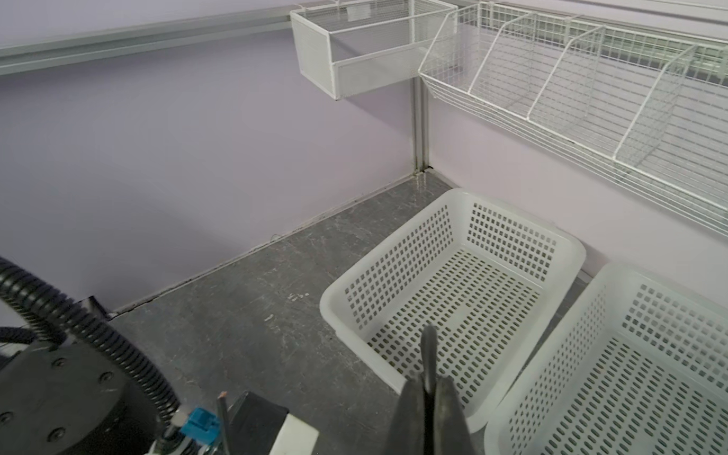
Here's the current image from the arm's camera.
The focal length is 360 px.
**How much farther off is pixel [208, 171] than pixel [579, 330]? Report lengths in mm. No need to be exact. Number only.**
256

**How much farther off is pixel [443, 285] than pixel [419, 454]? Report lengths in mm. No need to be exact. Number only.**
555

**How much farther off is pixel [154, 15] than pixel [693, 158]? Report lengths in mm. No need to be exact. Number only.**
161

**what's the real distance pixel [208, 171] to pixel [579, 330]
Report lengths in mm. No need to be exact. Number only.**
656

**In this image, is pixel [672, 438] over 170mm away from the camera? Return a boolean.**
true

**Pixel [443, 285] from pixel [154, 15], distance? Report lengths in mm. No need to be exact. Number only.**
593

**how far is it pixel [693, 158] to pixel [672, 438]
Report lengths in mm. No need to be exact. Number only.**
333

